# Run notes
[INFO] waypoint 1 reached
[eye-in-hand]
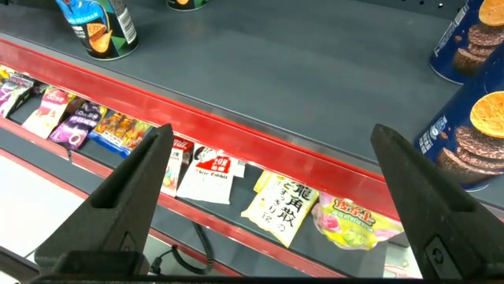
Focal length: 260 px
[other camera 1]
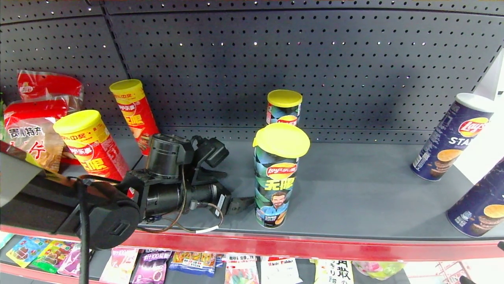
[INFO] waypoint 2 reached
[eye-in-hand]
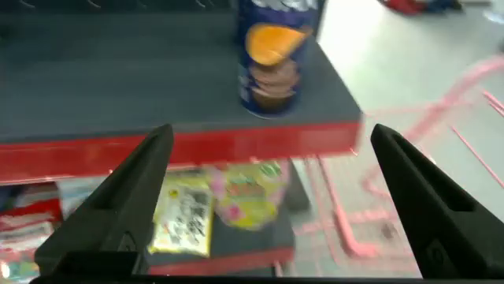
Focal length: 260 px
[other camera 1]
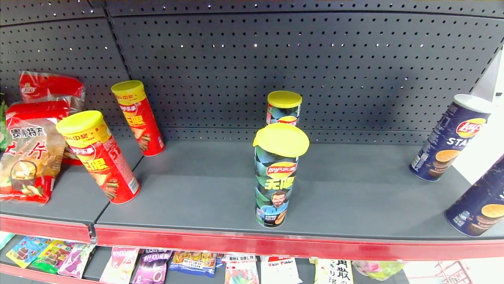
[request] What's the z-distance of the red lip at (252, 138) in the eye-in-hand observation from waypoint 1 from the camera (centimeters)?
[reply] 26.4 cm
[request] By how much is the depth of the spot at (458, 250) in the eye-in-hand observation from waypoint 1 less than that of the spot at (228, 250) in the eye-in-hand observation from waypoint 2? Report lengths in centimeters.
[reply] 52.5 cm
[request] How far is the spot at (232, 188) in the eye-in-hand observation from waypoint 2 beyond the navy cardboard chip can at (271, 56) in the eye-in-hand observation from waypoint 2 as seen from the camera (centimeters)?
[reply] 31.6 cm
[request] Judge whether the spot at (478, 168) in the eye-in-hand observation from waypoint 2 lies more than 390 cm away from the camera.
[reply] no
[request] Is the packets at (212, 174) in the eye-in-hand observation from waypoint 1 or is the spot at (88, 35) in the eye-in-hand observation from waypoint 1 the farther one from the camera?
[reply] the packets at (212, 174) in the eye-in-hand observation from waypoint 1
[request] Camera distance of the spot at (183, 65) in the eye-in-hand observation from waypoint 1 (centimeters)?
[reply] 31.3 cm
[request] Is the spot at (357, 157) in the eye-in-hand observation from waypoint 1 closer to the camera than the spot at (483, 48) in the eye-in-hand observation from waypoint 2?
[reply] yes
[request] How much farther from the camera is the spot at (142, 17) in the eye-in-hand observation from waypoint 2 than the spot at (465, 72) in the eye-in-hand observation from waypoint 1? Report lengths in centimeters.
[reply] 15.7 cm
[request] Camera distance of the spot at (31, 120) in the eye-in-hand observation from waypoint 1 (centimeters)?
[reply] 80.6 cm
